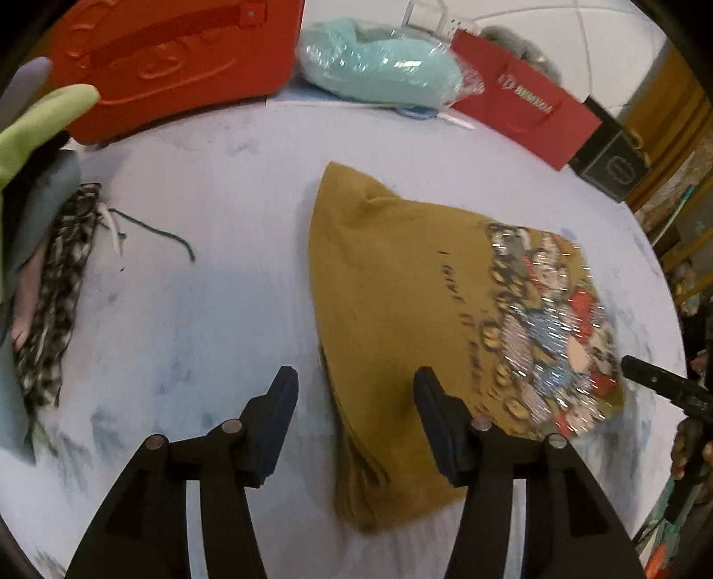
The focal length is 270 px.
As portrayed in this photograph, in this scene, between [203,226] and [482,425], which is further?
[203,226]

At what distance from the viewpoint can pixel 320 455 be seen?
0.437 ft

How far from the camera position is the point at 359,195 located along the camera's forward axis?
16.2 cm

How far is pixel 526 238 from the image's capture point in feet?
0.640

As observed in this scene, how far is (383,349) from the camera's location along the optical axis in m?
0.143

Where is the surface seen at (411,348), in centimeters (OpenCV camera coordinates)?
(3.1, 2.4, 14.4)

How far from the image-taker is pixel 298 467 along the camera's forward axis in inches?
5.05

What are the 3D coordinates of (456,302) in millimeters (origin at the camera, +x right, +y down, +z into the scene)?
(62, -1, 159)

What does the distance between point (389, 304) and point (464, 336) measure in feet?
0.158

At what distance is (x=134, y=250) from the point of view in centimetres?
15.4

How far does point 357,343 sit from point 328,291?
34mm

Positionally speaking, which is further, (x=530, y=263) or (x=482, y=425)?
(x=530, y=263)

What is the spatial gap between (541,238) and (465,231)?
0.304 feet

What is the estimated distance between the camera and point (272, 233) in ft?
0.595

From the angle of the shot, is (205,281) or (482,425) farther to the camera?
(205,281)

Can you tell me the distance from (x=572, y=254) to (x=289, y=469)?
0.304 metres

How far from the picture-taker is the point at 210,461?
60 mm

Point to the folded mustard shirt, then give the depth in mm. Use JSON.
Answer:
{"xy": [401, 285], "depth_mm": 157}
